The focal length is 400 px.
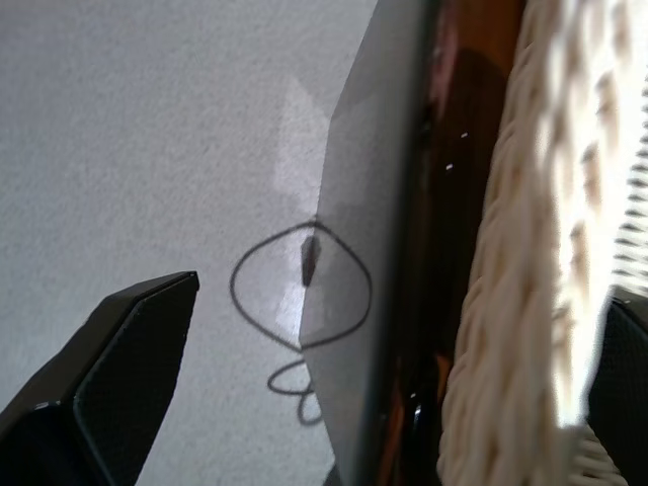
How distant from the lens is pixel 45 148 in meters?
0.519

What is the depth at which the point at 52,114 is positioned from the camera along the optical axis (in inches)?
20.54

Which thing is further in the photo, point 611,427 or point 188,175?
point 188,175

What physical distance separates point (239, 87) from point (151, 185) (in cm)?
16.8

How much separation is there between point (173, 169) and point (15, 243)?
0.765ft

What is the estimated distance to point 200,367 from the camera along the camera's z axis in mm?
490

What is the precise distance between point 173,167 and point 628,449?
513 millimetres

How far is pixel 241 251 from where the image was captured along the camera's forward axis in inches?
19.35

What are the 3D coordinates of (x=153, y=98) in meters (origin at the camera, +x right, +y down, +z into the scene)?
(-0.217, -0.192, 0.510)

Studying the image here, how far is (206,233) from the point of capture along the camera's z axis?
0.496 metres

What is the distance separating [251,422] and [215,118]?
381mm

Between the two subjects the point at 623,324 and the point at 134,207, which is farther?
the point at 134,207

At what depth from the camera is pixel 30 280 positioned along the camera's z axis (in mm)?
509

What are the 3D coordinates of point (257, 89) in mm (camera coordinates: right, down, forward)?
(-80, -198, 499)

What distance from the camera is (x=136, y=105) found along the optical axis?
51.2 centimetres

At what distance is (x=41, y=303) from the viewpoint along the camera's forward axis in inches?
19.93

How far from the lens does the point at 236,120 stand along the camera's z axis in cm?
49.9

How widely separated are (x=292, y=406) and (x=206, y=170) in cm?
31.0

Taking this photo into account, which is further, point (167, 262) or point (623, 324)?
point (167, 262)

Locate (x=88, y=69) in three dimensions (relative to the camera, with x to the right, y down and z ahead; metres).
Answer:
(-0.309, -0.236, 0.521)

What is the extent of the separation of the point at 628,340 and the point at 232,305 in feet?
1.478
